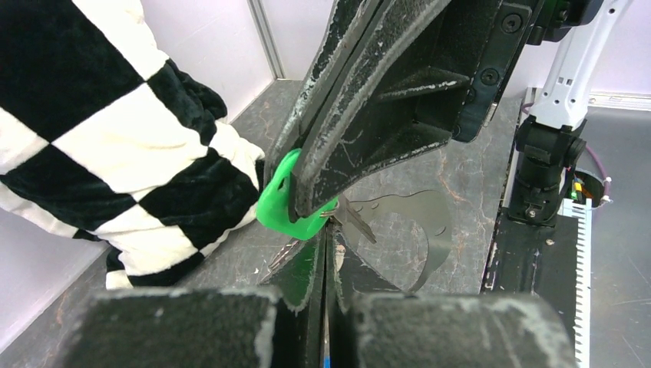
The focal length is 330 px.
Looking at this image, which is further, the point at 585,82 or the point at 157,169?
the point at 157,169

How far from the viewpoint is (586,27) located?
0.399 meters

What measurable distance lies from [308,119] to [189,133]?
515 mm

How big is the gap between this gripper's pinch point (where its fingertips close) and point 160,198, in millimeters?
450

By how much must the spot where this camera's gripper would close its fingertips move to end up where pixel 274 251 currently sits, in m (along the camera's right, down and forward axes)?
(-0.100, 0.101, 0.454)

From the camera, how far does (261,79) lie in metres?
1.041

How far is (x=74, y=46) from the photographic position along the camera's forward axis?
43.3 centimetres

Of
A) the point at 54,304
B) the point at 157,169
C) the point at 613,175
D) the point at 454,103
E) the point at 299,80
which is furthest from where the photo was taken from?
the point at 299,80

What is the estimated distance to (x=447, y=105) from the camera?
12.5 centimetres

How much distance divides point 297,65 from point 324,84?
3.388 feet

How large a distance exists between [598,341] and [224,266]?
1.847ft

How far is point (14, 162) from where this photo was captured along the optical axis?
0.434 meters

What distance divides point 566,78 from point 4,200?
82.1 cm

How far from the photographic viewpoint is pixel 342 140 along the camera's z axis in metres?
0.088

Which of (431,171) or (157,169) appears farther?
(431,171)

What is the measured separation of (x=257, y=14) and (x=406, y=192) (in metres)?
0.700

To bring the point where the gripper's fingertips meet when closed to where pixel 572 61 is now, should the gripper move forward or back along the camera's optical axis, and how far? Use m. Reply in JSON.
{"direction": "forward", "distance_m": 0.272}

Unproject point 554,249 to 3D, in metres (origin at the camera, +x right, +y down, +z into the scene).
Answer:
(0.341, 0.098, 0.500)

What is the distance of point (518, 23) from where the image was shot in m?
0.109

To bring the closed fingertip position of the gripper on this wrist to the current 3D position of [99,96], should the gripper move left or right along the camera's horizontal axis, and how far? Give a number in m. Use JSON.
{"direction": "left", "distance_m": 0.318}

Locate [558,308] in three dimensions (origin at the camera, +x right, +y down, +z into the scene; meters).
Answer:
(0.307, 0.167, 0.443)

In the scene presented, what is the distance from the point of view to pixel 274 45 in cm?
102.9

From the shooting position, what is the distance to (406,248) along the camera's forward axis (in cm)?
55.5

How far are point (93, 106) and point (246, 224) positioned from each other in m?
0.303

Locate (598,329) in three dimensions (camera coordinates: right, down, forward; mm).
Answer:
(342, 184, 420)

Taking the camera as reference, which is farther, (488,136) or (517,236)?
(488,136)

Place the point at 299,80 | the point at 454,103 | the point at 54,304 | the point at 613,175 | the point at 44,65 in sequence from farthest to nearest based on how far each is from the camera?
the point at 299,80, the point at 54,304, the point at 613,175, the point at 44,65, the point at 454,103
